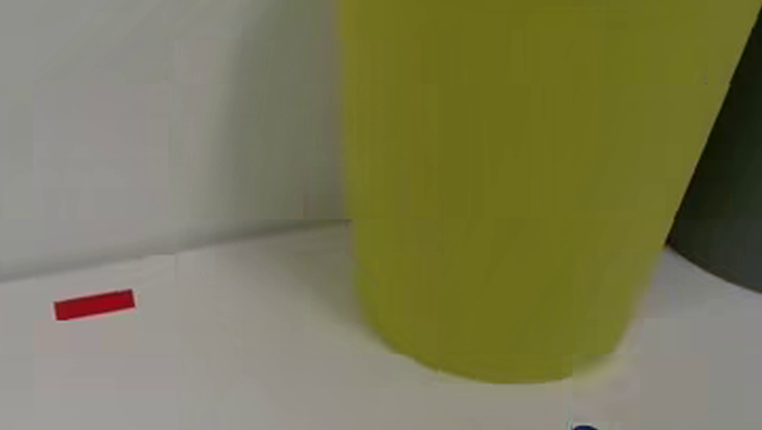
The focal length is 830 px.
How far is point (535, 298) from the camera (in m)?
0.387
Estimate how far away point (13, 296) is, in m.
0.491
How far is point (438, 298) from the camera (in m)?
0.404
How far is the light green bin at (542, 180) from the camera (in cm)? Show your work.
True span ≈ 16.7 cm
Edges: (341, 122), (724, 97)
Span in pixels = √((724 − 341)² + (122 − 97)²) = 384 px
Depth = focal length × true span / span in pixels = 830 × 16.7 / 384 = 36.1 cm
